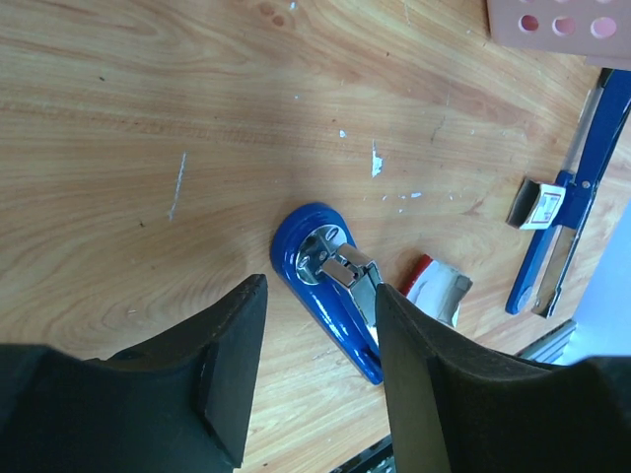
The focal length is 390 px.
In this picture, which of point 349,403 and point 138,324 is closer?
point 138,324

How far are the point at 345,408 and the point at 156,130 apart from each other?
214 millimetres

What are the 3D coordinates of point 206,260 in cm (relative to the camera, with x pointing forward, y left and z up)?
(14.1, 4.2, -0.8)

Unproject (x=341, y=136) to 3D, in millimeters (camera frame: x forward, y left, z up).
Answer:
(160, -8, 43)

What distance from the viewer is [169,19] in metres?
0.103

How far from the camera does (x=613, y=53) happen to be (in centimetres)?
15.7

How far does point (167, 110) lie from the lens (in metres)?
0.112

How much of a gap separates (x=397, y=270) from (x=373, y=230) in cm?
4.3

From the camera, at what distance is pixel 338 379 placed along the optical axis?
236 mm

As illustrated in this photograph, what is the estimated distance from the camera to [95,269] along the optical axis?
11.7 centimetres

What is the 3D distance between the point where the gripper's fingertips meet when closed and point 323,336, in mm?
68

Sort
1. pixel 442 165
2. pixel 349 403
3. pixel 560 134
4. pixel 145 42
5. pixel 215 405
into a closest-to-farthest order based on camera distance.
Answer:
pixel 215 405, pixel 145 42, pixel 442 165, pixel 349 403, pixel 560 134

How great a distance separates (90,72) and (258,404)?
0.162 meters

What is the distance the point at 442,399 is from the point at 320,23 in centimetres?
12.5

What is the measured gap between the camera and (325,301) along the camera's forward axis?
17.4cm

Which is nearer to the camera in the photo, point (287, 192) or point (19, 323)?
point (19, 323)

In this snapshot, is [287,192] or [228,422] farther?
[287,192]

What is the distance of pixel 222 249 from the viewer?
144 millimetres

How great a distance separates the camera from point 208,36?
111 millimetres

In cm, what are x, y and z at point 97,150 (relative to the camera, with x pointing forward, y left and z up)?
(10.5, 6.2, 2.5)

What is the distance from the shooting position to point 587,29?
158 millimetres

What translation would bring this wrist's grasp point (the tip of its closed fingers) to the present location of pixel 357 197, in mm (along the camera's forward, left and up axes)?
(32, -18, 38)

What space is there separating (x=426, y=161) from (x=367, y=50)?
2.93 inches

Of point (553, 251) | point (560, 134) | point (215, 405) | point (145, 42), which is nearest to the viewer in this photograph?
point (215, 405)

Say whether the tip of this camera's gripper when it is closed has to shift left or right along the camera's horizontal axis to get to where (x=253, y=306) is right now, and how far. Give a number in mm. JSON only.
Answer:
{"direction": "left", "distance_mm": 20}

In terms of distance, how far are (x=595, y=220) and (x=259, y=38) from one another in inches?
21.39

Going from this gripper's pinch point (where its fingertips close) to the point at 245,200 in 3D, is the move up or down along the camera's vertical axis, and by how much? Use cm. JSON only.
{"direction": "up", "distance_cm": 3.3}
